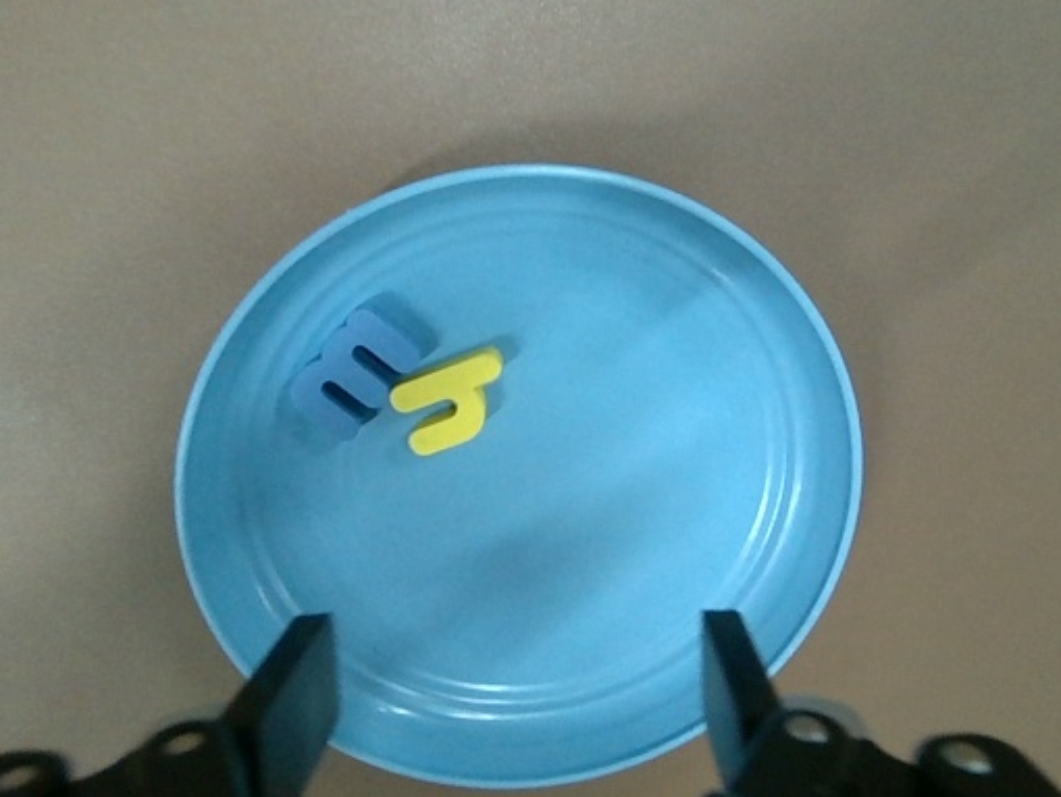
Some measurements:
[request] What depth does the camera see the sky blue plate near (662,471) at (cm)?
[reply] About 25.2 cm.
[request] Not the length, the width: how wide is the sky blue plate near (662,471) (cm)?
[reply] Somewhere near 19.3 cm.
